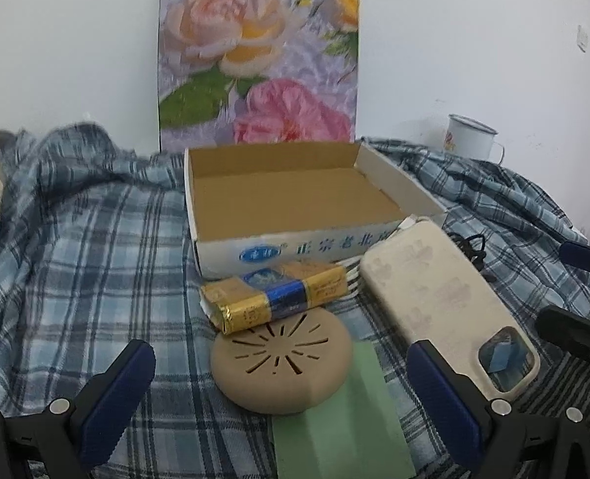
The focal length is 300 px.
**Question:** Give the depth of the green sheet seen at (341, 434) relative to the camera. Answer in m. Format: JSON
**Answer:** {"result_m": 0.128}

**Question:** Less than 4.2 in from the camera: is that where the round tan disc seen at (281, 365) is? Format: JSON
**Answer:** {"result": false}

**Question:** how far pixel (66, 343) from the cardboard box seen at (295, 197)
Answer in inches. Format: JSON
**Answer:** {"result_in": 10.4}

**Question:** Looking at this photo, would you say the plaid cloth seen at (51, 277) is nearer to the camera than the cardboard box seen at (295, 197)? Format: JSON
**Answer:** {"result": true}

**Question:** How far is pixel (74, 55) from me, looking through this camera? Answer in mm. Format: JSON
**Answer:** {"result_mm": 299}

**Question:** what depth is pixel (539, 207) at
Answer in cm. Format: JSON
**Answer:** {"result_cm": 33.0}

